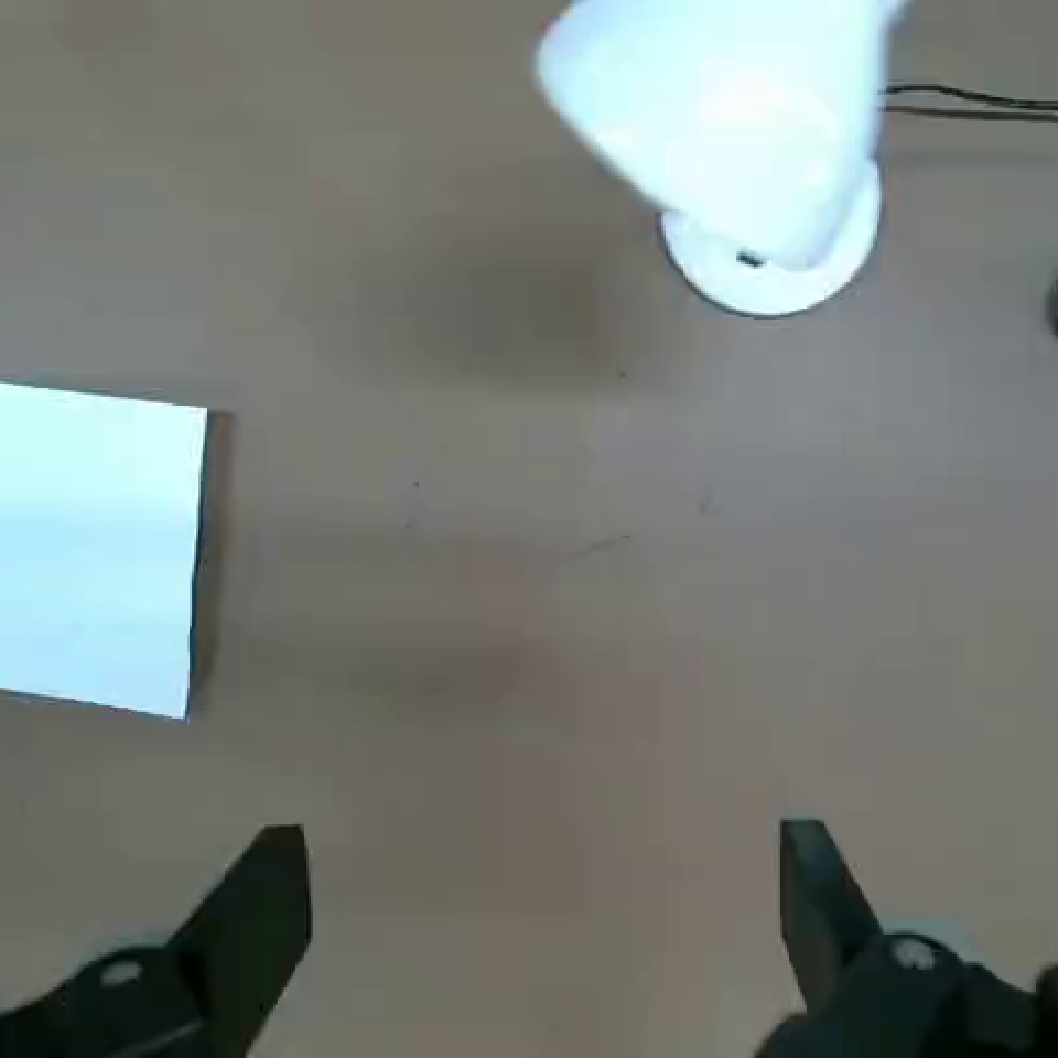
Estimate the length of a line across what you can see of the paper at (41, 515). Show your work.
Physical span ≈ 20.7 cm
Edges: (20, 691), (56, 392)
Span in pixels = √((56 − 20)² + (691 − 392)²) = 301 px
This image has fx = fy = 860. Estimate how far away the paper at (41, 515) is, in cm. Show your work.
Depth = focal length × physical span / span in pixels = 860 × 20.7 / 301 = 59.1 cm
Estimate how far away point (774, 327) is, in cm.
55.5
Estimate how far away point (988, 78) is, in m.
0.540
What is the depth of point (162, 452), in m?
0.565
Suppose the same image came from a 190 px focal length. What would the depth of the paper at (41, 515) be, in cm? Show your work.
Depth = focal length × physical span / span in pixels = 190 × 20.7 / 301 = 13.1 cm
